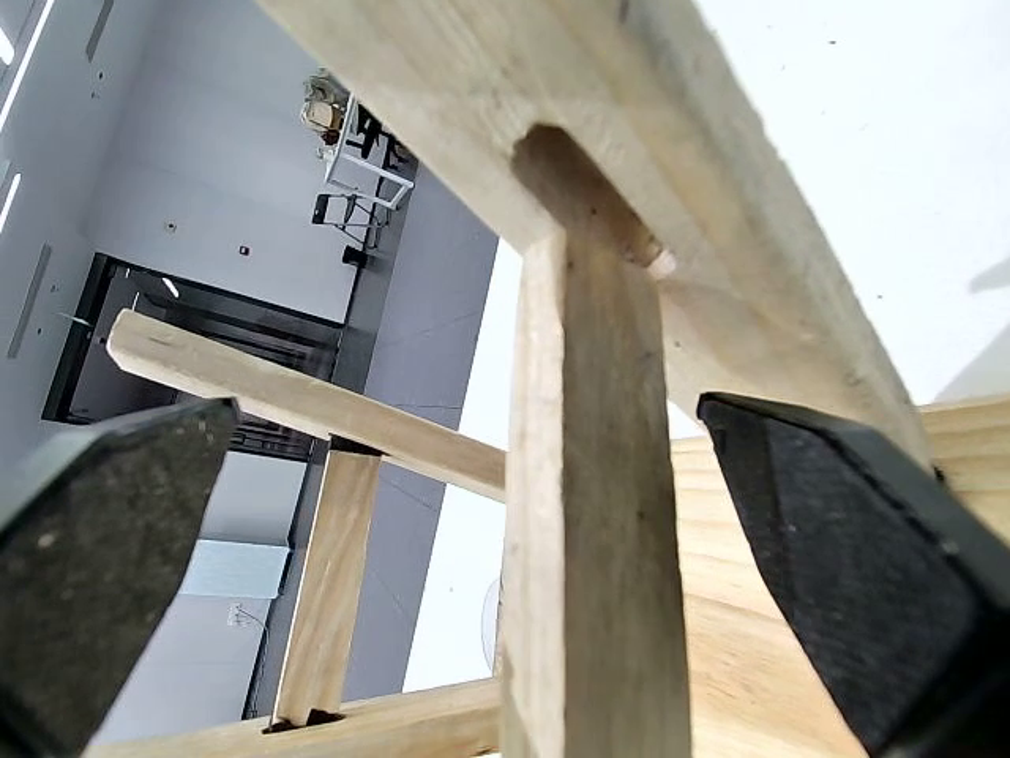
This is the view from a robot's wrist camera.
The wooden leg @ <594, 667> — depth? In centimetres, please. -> 6.2
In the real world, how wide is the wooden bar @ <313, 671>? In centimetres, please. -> 2.2
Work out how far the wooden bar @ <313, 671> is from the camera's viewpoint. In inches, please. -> 7.0
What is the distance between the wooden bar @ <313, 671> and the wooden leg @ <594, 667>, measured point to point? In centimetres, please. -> 15.7
